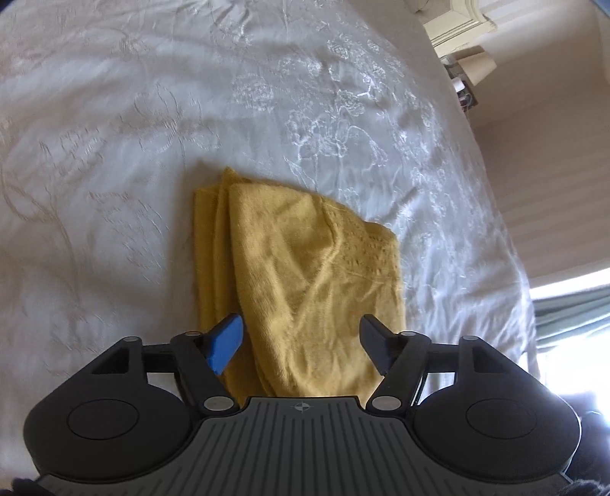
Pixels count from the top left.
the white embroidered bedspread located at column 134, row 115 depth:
15 centimetres
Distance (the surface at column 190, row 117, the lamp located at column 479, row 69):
188 centimetres
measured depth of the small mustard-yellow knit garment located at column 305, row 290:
21 centimetres
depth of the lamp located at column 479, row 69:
122 centimetres
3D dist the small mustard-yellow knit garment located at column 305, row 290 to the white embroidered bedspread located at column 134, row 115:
18 centimetres
